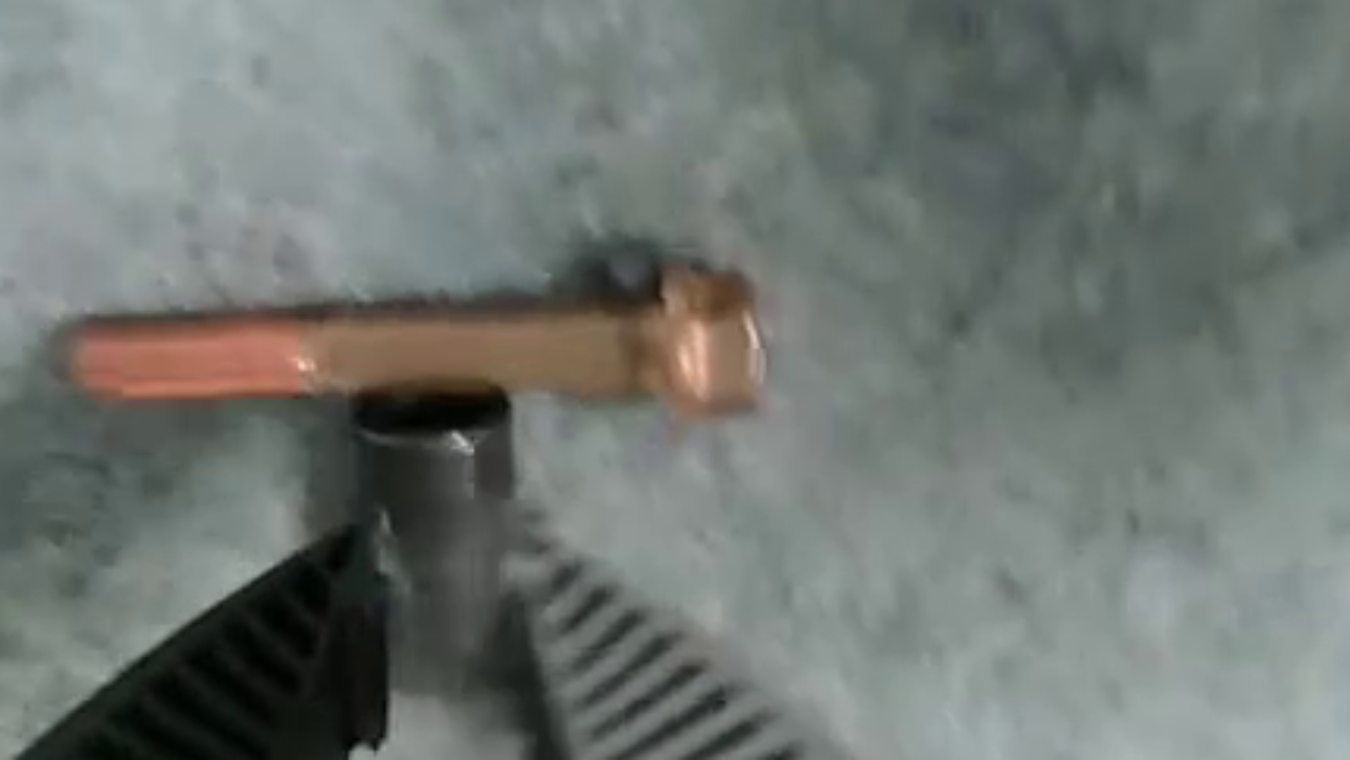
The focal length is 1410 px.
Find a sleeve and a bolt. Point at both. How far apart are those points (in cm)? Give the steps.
Sleeve: pixel (434, 491), depth: about 13.6 cm
Bolt: pixel (415, 353), depth: about 15.3 cm
Offset across the image: about 1.3 cm
Depth offset = 15.3 - 13.6 = 1.7 cm
Total distance = sqrt(offset across the image^2 + depth offset^2) = sqrt(1.3^2 + 1.7^2) = 2.1 cm
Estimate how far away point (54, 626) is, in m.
0.177
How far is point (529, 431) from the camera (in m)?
0.164
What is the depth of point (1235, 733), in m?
0.175
